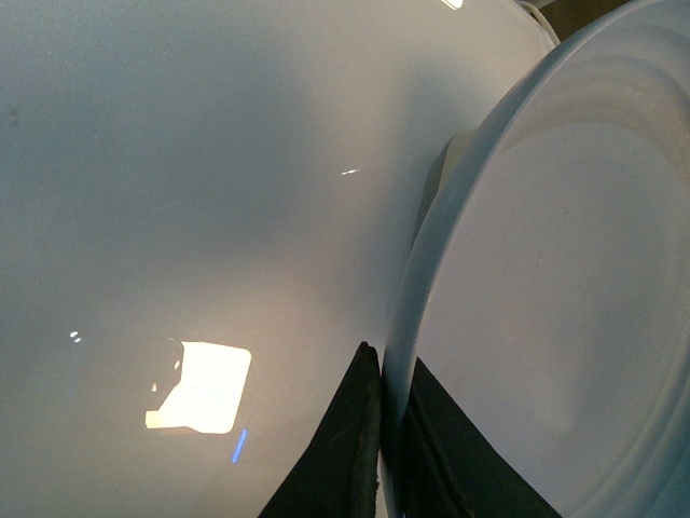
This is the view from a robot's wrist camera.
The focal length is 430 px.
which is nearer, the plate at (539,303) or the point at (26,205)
plate at (539,303)
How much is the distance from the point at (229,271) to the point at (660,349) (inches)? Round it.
11
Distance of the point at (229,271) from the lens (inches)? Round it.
14
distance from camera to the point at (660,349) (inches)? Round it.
7
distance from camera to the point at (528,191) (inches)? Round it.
5
